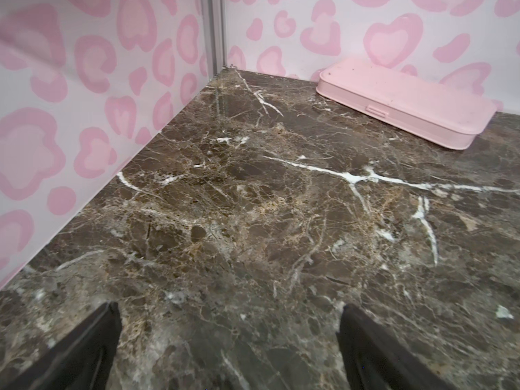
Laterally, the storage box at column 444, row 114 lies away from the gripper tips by 26 cm right.
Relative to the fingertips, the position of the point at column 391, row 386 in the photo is lower.
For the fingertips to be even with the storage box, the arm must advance 22 cm.
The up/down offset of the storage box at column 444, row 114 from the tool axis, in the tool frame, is 4 cm up.
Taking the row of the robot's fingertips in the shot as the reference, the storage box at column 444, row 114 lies above it.
